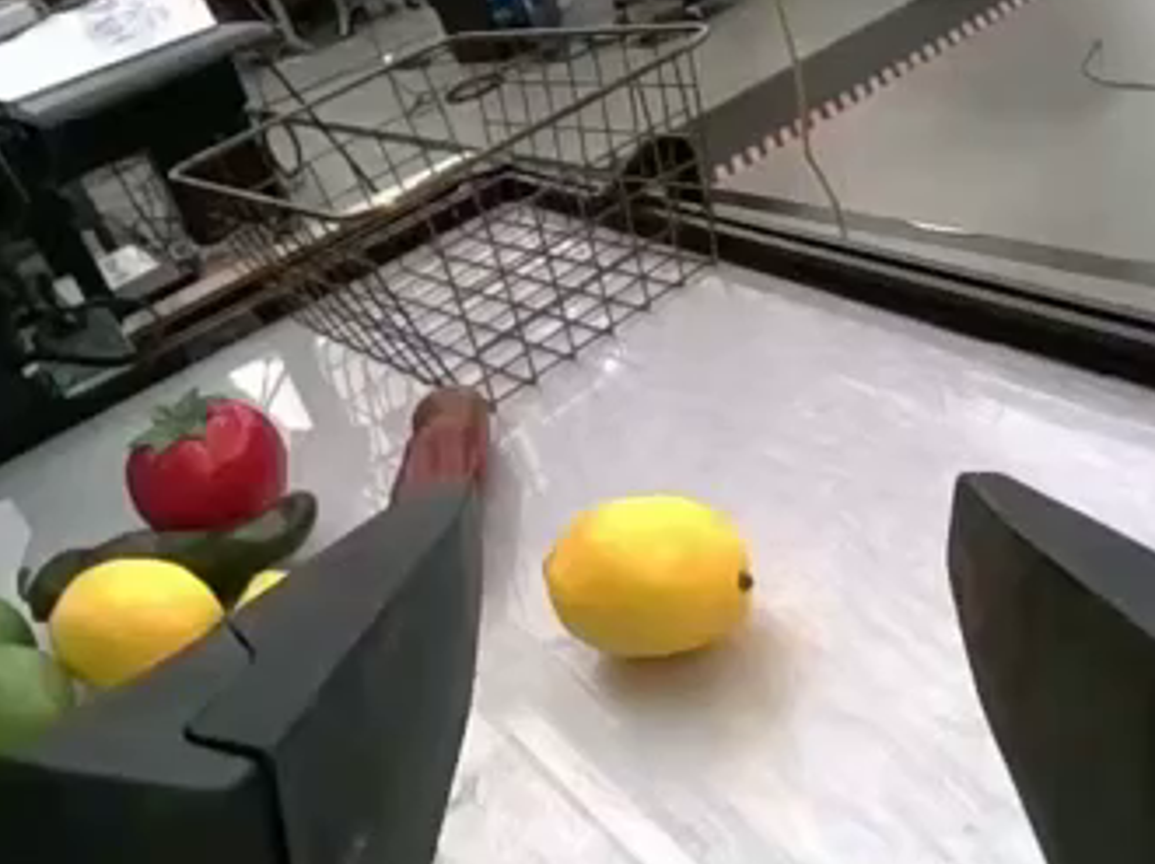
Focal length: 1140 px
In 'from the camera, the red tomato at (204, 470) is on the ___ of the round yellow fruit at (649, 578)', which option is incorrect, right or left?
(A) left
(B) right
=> B
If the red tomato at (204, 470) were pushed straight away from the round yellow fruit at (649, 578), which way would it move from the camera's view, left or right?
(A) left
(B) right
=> A
